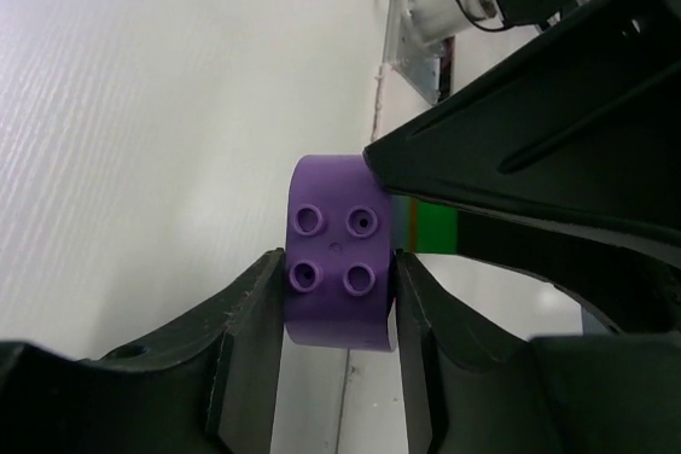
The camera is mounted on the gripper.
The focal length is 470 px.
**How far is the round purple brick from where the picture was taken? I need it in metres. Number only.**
0.141

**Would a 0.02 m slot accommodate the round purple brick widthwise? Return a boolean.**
False

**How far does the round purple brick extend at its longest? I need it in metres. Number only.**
0.059

